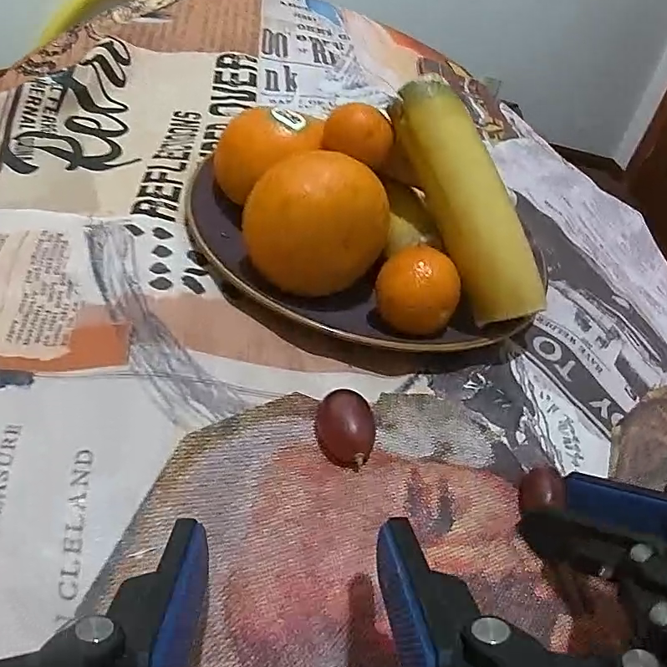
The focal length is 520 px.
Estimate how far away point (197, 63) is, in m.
0.42
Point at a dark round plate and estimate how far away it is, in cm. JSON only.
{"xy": [347, 314], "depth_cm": 21.4}
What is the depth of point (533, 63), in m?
1.43
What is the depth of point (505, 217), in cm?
19.1
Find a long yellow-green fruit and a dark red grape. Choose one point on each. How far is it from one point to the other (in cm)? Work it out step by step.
Long yellow-green fruit: at (482, 231), depth ≈ 19.1 cm
Dark red grape: at (343, 424), depth ≈ 17.3 cm
Gap across the image ≈ 9.7 cm
Depth gap = 19.1 - 17.3 = 1.8 cm
Distance = sqrt(gap across the image^2 + depth gap^2) = sqrt(9.7^2 + 1.8^2) = 9.9 cm
